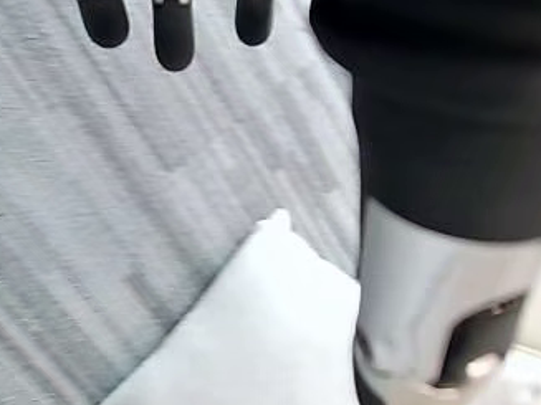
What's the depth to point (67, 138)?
56.9 centimeters
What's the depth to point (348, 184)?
84.2 centimeters
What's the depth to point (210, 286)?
70.2 centimeters
